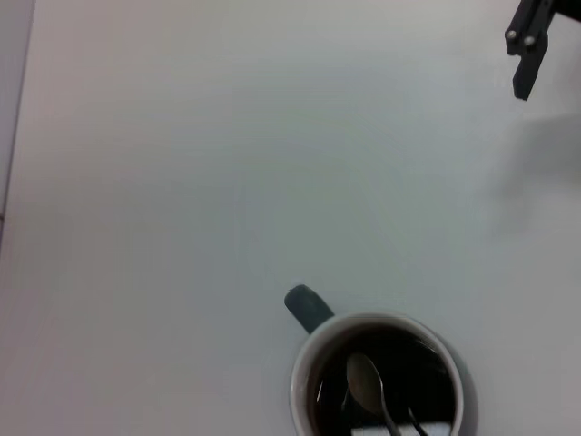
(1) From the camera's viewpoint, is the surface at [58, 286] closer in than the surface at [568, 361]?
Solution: No
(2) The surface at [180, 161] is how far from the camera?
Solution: Around 445 mm
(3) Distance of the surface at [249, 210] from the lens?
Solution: Around 410 mm
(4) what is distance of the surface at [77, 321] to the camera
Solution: Around 415 mm
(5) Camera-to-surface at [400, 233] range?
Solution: Around 369 mm
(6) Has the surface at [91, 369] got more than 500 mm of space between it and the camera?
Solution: No
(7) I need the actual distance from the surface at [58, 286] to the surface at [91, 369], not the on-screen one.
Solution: Around 75 mm
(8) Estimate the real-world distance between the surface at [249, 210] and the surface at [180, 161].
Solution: Around 79 mm
